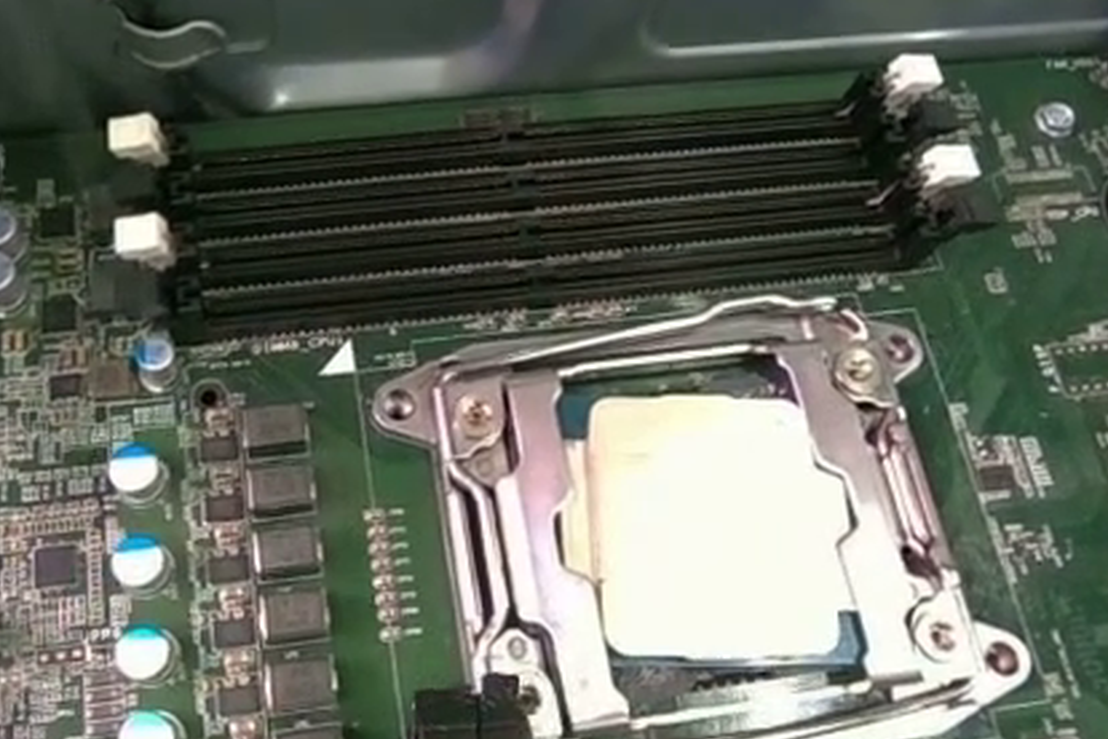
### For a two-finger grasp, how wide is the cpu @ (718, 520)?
4.8 cm.

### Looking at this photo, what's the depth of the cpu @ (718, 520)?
17.3 cm.

